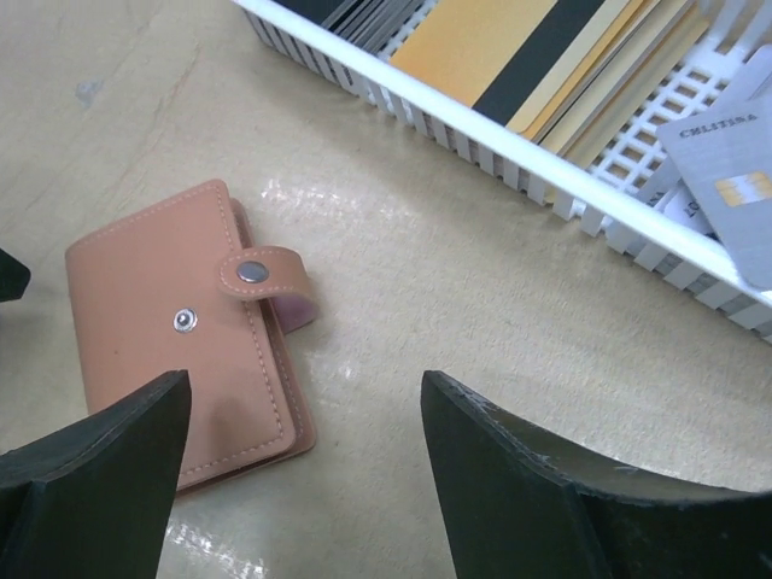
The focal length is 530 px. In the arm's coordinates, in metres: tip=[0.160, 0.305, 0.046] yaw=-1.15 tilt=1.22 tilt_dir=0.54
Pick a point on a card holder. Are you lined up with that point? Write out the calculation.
Card holder: pixel (189, 298)
Going straight down, the gripper lands at: (335, 409)
Gap right in the image ≈ -0.046 m
Gap up in the image ≈ 0.037 m
Image right, in the arm's axes = (cos(yaw), sin(yaw)) = (cos(-1.15), sin(-1.15)) = (0.408, -0.913)
Image up, in the arm's axes = (-sin(yaw), cos(yaw)) = (0.913, 0.408)
Move = gap right * image right + gap up * image up = -0.046 * (0.408, -0.913) + 0.037 * (0.913, 0.408) = (0.015, 0.057) m
New position = tip + move = (0.160, 0.305) + (0.015, 0.057) = (0.175, 0.362) m
Length of the move = sqrt(0.015^2 + 0.057^2) = 0.059 m
Lined up (within 0.02 m)? 0.059 >= 0.02, so no
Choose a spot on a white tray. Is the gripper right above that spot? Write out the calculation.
White tray: pixel (686, 258)
Going straight down, the gripper lands at: (335, 409)
Gap right in the image ≈ 0.098 m
Gap up in the image ≈ 0.024 m
Image right, in the arm's axes = (cos(yaw), sin(yaw)) = (cos(-1.15), sin(-1.15)) = (0.408, -0.913)
Image up, in the arm's axes = (-sin(yaw), cos(yaw)) = (0.913, 0.408)
Move = gap right * image right + gap up * image up = 0.098 * (0.408, -0.913) + 0.024 * (0.913, 0.408) = (0.062, -0.080) m
New position = tip + move = (0.160, 0.305) + (0.062, -0.080) = (0.222, 0.225) m
Length of the move = sqrt(0.062^2 + (-0.080)^2) = 0.101 m
Lined up (within 0.02 m)? 0.101 >= 0.02, so no
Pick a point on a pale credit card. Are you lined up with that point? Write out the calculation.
Pale credit card: pixel (740, 147)
Going straight down, the gripper lands at: (335, 409)
Gap right in the image ≈ 0.118 m
Gap up in the image ≈ 0.053 m
Image right, in the arm's axes = (cos(yaw), sin(yaw)) = (cos(-1.15), sin(-1.15)) = (0.408, -0.913)
Image up, in the arm's axes = (-sin(yaw), cos(yaw)) = (0.913, 0.408)
Move = gap right * image right + gap up * image up = 0.118 * (0.408, -0.913) + 0.053 * (0.913, 0.408) = (0.097, -0.086) m
New position = tip + move = (0.160, 0.305) + (0.097, -0.086) = (0.257, 0.219) m
Length of the move = sqrt(0.097^2 + (-0.086)^2) = 0.130 m
Lined up (within 0.02 m)? 0.130 >= 0.02, so no
